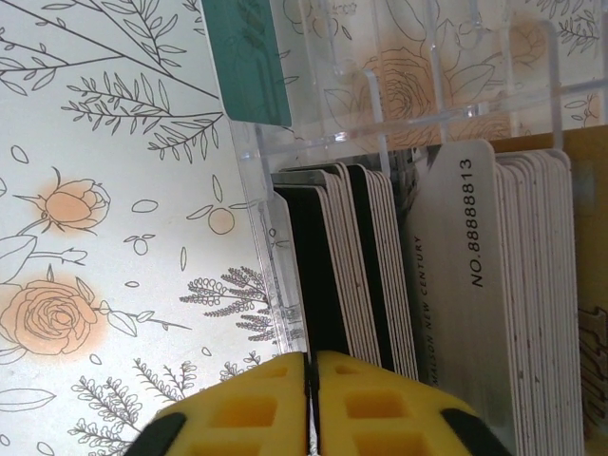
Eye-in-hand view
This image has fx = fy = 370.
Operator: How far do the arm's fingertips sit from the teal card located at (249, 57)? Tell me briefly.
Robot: It measures 0.093 metres.
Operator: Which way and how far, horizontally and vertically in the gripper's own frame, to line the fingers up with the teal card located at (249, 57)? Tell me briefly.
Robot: It's 0.019 metres left and 0.071 metres up.
